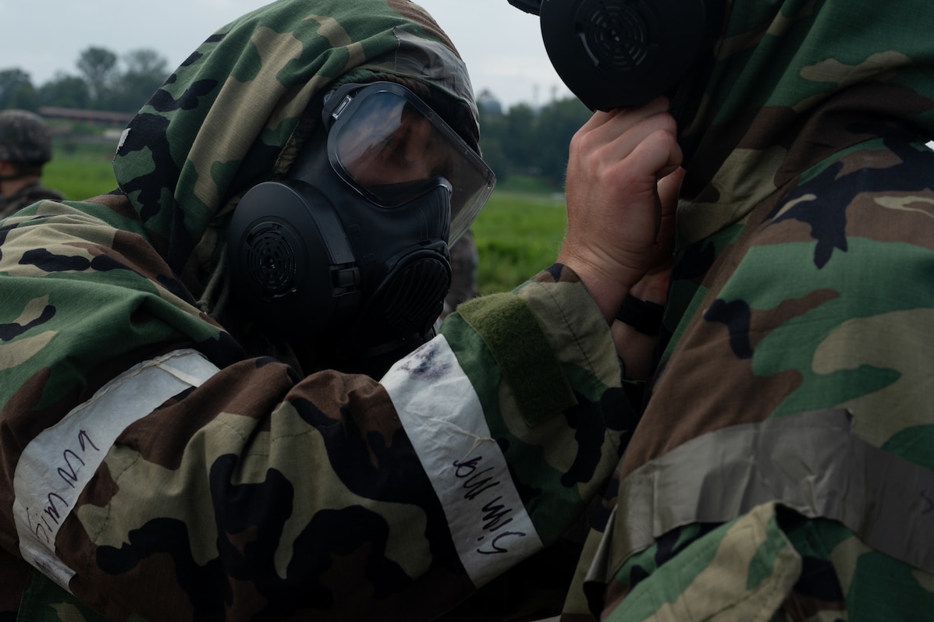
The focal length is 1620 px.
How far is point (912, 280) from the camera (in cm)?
126.4
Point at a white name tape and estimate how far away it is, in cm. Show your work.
Location: (459, 462)
Endpoints: (416, 350), (506, 568)
Size in pixels = sqrt((506 - 416)^2 + (568 - 350)^2) = 236 px
Real size: about 21.5 cm
Distance from the camera = focal length * real size / size in pixels = 1620 * 21.5 / 236 = 147.6 cm
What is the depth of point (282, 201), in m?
1.877
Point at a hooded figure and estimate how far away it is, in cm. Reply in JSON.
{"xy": [862, 320], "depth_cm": 125.6}
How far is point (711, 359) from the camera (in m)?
1.311
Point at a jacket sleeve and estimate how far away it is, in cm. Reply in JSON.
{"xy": [266, 462], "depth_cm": 146.9}
